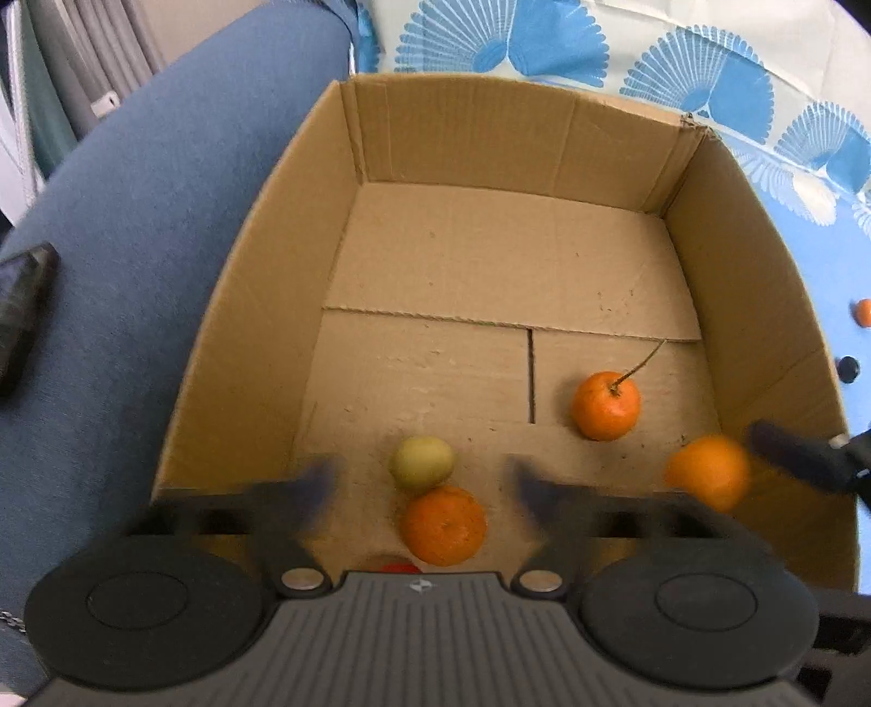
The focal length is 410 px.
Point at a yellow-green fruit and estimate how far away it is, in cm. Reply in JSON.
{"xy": [422, 463], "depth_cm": 18.5}
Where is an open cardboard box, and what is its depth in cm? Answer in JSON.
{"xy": [229, 348], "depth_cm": 15.2}
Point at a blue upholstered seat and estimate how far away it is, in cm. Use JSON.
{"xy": [136, 218], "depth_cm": 15.7}
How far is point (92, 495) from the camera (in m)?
0.12
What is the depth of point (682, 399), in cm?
22.1
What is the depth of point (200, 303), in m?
0.18
